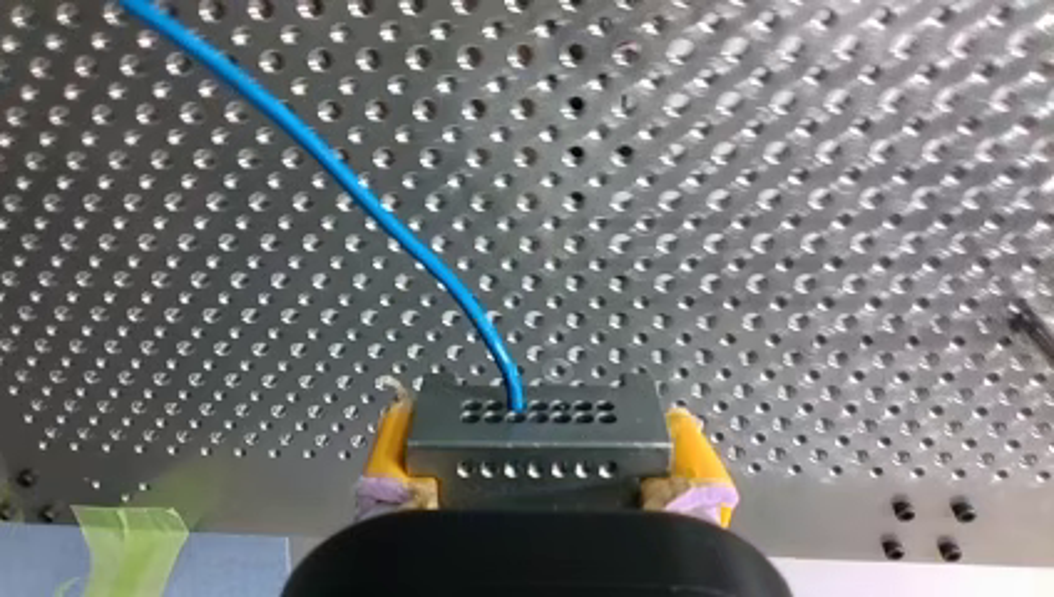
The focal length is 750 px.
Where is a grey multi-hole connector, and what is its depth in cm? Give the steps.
Location: (560, 456)
Edge pixels: (408, 442), (669, 442)
Span in the image = 669 − 408 = 261 px
Physical span ≈ 3.9 cm
Depth = focal length × physical span / span in the image = 750 × 3.9 / 261 = 11.2 cm
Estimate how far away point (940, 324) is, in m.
0.33
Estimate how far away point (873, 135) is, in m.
0.29
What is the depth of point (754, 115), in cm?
28.8
